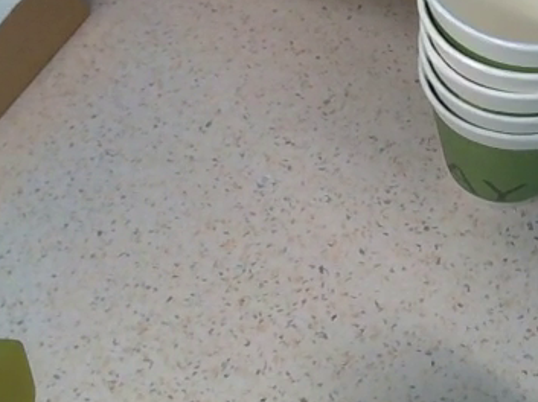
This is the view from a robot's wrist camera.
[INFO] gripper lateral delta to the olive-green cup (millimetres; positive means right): 96
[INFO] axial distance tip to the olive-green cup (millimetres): 188
